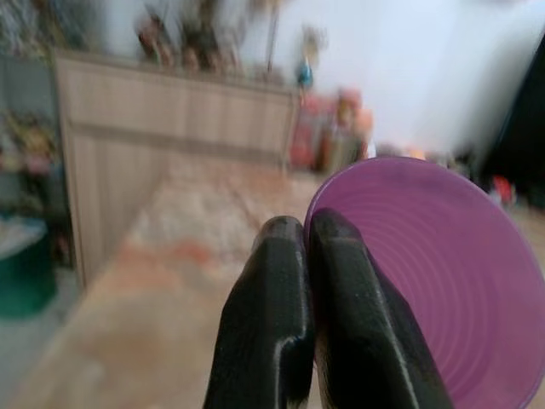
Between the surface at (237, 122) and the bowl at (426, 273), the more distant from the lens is the surface at (237, 122).
